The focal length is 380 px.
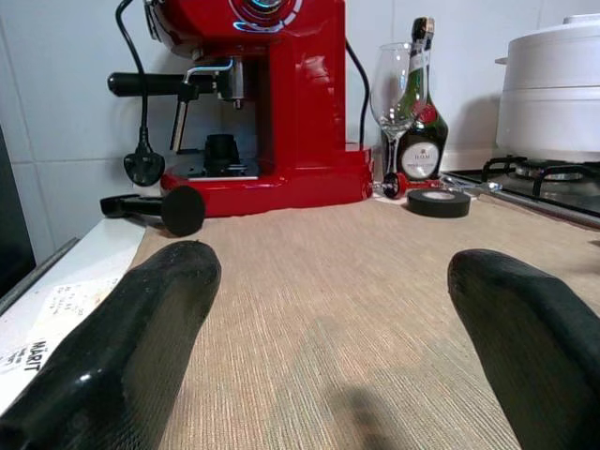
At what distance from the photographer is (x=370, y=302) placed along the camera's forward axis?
0.767 feet

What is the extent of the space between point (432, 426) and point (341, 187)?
327 millimetres

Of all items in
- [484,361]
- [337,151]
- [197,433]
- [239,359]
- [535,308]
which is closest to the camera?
[535,308]

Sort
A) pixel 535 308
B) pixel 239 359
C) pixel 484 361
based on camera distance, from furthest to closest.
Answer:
pixel 239 359 → pixel 484 361 → pixel 535 308

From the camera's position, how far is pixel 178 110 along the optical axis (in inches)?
16.48

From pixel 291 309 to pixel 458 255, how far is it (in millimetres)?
143

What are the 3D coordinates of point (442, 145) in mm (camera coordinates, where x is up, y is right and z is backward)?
(116, 206, -569)

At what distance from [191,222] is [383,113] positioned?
31.7cm

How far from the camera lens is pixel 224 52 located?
0.42 meters

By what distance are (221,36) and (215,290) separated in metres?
0.37

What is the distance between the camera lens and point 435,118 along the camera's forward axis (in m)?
0.56

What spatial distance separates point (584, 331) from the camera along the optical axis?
0.200 feet

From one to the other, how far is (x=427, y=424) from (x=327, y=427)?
38 mm

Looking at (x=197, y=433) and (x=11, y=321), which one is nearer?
(x=197, y=433)

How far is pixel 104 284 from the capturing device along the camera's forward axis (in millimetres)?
263

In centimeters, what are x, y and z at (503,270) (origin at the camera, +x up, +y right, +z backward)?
(-1.0, 4.3, -8.1)

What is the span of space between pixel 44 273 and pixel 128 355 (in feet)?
0.96

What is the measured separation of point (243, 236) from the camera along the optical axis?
359mm

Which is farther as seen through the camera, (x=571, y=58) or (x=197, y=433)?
(x=571, y=58)

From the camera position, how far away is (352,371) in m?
0.17

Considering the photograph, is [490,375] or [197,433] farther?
[197,433]

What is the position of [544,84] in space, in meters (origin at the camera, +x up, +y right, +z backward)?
(0.183, 0.317, -0.501)

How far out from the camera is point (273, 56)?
411 mm
